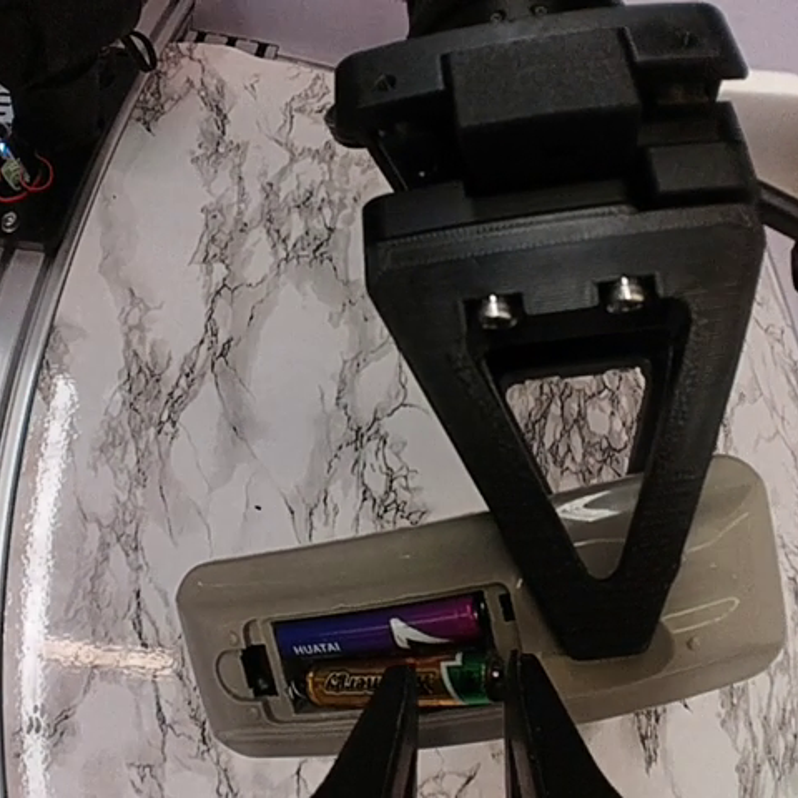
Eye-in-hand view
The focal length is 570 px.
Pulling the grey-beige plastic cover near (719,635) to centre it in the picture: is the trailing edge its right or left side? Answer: right
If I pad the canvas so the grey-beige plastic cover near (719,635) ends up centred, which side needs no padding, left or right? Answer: left
